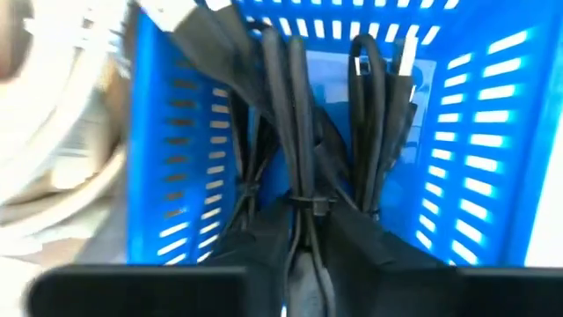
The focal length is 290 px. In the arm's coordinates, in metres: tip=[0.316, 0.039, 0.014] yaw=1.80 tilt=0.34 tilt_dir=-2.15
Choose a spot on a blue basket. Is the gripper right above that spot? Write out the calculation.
Blue basket: pixel (462, 190)
Where the gripper would land: (307, 205)
Gap right in the picture ~ 0.052 m
Gap up in the picture ~ 0.008 m
Picture right, in the arm's axes = (cos(yaw), sin(yaw)) = (cos(1.80), sin(1.80)) = (-0.227, 0.974)
Picture up, in the arm's axes = (-sin(yaw), cos(yaw)) = (-0.974, -0.227)
Move = gap right * picture right + gap up * picture up = 0.052 * (-0.227, 0.974) + 0.008 * (-0.974, -0.227) = (-0.020, 0.049) m
New position = tip + move = (0.316, 0.039) + (-0.020, 0.049) = (0.296, 0.088) m
Distance to move = sqrt((-0.020)**2 + 0.049**2) = 0.053 m
Lined up (within 0.02 m)? 0.053 >= 0.02, so no
